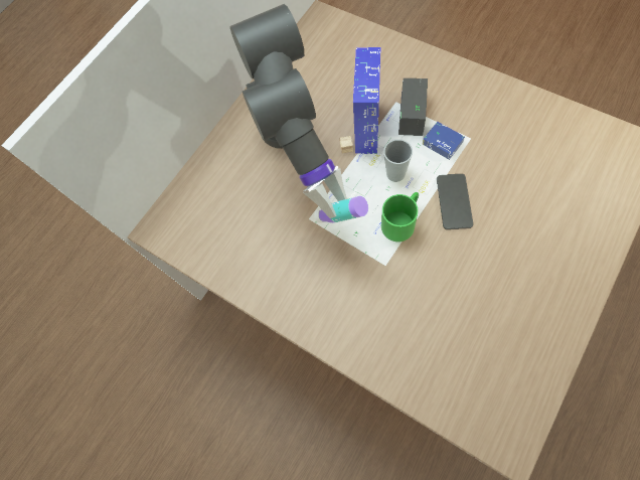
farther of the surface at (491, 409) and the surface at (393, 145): The surface at (393, 145)
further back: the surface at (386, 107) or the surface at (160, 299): The surface at (160, 299)
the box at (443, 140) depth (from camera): 1.3 m
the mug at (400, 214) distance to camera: 1.2 m
